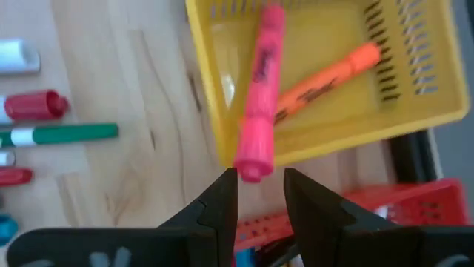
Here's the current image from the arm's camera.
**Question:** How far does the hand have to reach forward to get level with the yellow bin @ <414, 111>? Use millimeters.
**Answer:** 68 mm

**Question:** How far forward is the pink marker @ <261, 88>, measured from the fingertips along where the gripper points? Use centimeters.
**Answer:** 4.4 cm

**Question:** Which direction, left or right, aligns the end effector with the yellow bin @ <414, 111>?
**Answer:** Right

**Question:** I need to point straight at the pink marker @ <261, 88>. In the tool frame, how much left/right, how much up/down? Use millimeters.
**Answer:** Right by 3 mm and up by 32 mm

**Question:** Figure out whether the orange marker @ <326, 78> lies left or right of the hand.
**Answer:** Right

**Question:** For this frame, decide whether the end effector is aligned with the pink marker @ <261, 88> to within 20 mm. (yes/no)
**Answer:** No

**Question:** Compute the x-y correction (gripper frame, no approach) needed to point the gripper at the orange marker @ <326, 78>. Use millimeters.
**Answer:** Right by 52 mm and up by 33 mm

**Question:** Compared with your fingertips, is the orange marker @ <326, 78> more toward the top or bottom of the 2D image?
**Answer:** Top

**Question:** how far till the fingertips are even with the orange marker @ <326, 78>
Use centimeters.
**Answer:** 7.6 cm

